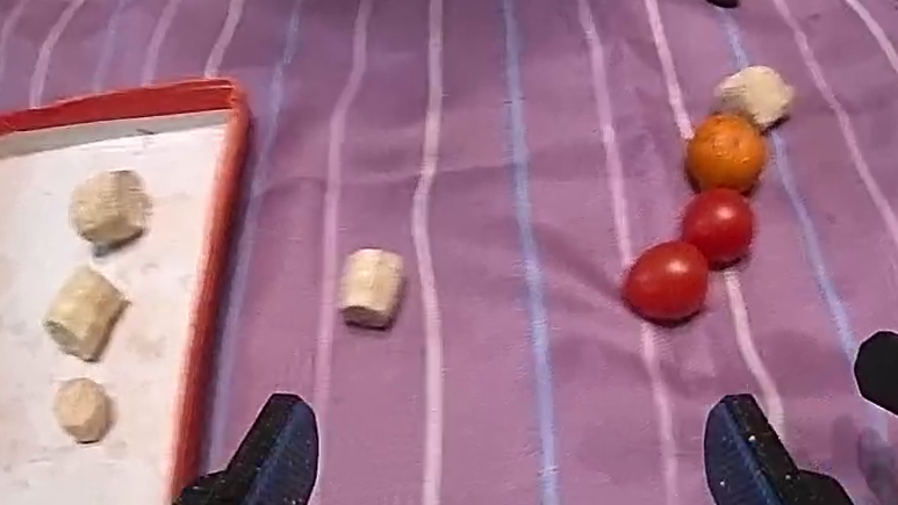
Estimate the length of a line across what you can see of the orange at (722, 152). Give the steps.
Physical span ~ 3.6 cm
Edge pixels: (687, 150), (766, 155)
Span in the image = sqrt((766 - 687)**2 + (155 - 150)**2) = 79 px
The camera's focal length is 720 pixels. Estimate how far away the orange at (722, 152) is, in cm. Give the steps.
Distance = focal length * physical span / span in the image = 720 * 3.6 / 79 = 32.8 cm
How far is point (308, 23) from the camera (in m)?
0.405
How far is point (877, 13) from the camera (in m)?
0.382
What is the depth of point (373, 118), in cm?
34.4
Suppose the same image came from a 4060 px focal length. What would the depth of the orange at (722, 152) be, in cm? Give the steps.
Distance = focal length * physical span / span in the image = 4060 * 3.6 / 79 = 185.0 cm
